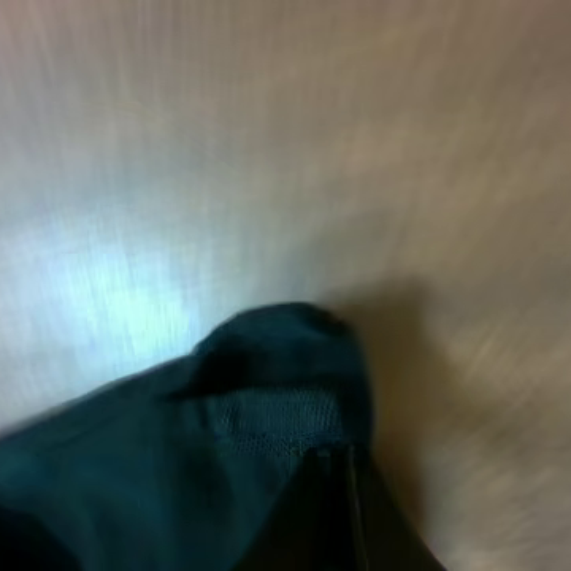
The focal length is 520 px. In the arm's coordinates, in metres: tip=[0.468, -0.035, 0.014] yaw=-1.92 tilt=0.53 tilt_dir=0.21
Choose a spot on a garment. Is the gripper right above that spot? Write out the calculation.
Garment: pixel (202, 470)
Going straight down, the gripper lands at: (364, 440)
Error right in the image ≈ -0.044 m
Error up in the image ≈ -0.014 m
Image right, in the arm's axes = (cos(yaw), sin(yaw)) = (cos(-1.92), sin(-1.92)) = (-0.342, -0.940)
Image up, in the arm's axes = (-sin(yaw), cos(yaw)) = (0.940, -0.342)
Move = error right * image right + error up * image up = -0.044 * (-0.342, -0.940) + (-0.014) * (0.940, -0.342) = (0.002, 0.046) m
New position = tip + move = (0.468, -0.035) + (0.002, 0.046) = (0.470, 0.011) m
Distance to move = sqrt(0.002^2 + 0.046^2) = 0.046 m
Lined up (within 0.02 m)? 0.046 >= 0.02, so no
